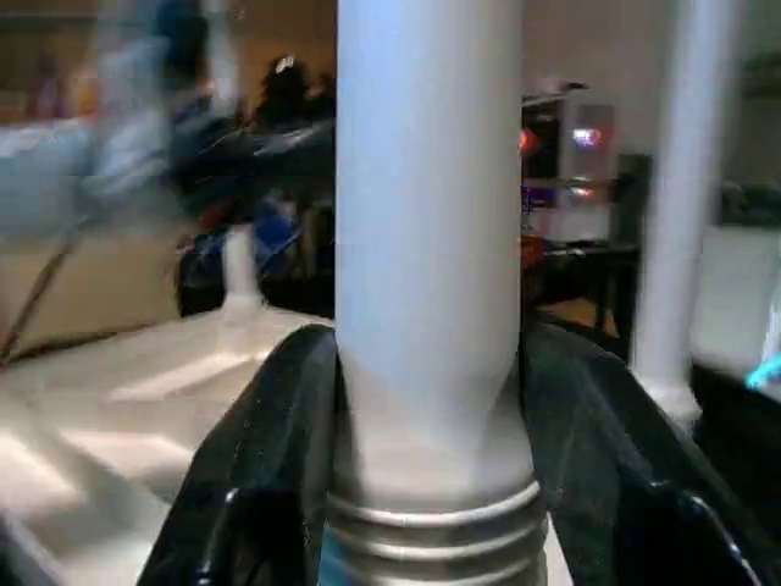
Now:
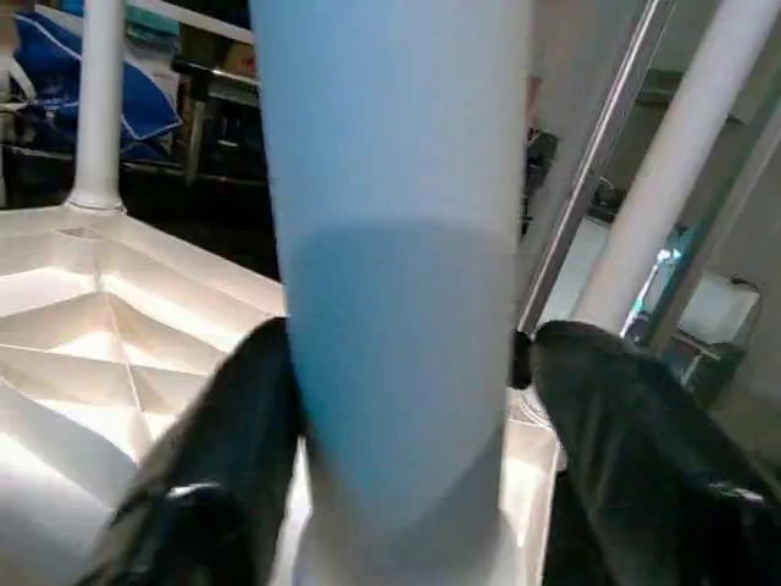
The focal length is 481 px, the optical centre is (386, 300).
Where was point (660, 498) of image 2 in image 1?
on the gripper
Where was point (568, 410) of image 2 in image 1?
on the gripper
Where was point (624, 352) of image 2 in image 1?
on the gripper
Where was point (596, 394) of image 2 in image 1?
on the gripper
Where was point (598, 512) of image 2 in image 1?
on the gripper
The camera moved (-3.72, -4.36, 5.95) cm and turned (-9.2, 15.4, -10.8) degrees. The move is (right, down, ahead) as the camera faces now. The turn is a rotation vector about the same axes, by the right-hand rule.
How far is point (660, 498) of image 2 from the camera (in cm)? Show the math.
Match in image 1: it moves with the camera, so can't triangulate
Depth ≈ 6.2 cm
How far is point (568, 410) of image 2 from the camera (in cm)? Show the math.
Match in image 1: it moves with the camera, so can't triangulate
Depth ≈ 8.3 cm
